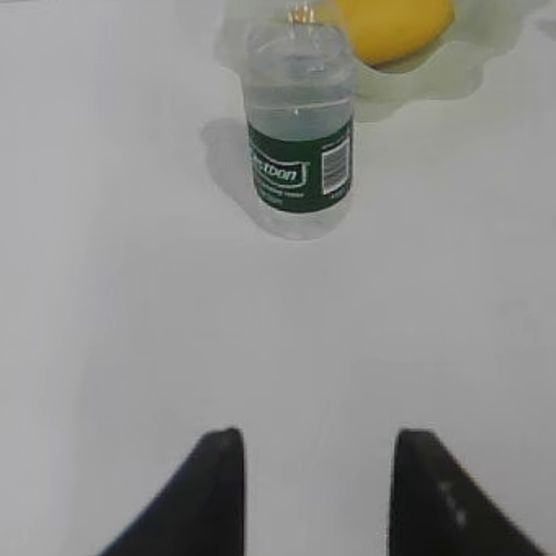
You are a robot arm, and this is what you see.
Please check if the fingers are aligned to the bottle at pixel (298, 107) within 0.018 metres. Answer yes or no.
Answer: Yes.
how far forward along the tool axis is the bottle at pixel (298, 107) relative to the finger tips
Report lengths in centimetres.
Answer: 30.2 centimetres more.
